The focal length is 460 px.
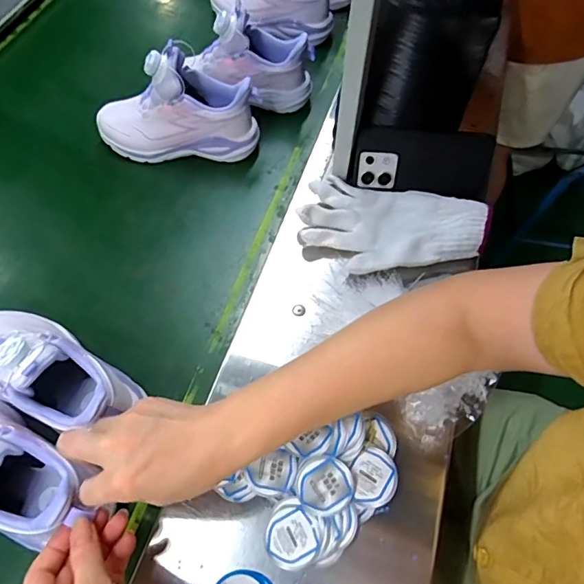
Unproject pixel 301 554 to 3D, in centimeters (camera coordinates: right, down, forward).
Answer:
(0.8, 21.9, 38.0)

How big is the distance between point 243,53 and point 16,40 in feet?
1.42

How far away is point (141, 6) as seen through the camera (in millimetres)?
827

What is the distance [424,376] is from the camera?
1.162ft

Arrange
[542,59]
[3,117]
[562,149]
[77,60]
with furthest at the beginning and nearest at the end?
[562,149] > [542,59] > [77,60] > [3,117]

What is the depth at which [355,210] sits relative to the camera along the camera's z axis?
1.789 ft

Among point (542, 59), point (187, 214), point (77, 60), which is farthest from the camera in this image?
point (542, 59)

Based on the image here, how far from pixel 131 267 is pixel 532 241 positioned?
107.8 cm

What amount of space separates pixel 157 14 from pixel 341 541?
2.907 feet

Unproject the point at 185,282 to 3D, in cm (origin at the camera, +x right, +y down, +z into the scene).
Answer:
(-12.7, -1.2, 53.9)

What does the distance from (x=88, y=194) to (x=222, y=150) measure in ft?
0.62

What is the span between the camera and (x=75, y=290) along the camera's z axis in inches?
21.44

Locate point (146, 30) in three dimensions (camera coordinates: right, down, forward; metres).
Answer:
(-0.264, -0.475, 0.827)

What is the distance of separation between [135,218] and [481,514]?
1.772 ft

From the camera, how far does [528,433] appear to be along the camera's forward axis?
0.52m

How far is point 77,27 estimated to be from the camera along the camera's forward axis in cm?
79.4

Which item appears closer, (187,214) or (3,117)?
(187,214)

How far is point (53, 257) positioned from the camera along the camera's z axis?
0.57m

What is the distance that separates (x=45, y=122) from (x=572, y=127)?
4.805ft

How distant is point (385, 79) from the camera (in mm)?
517

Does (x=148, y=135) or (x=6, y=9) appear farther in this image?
(x=6, y=9)

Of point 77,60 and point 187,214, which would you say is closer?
point 187,214

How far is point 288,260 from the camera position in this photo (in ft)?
1.85
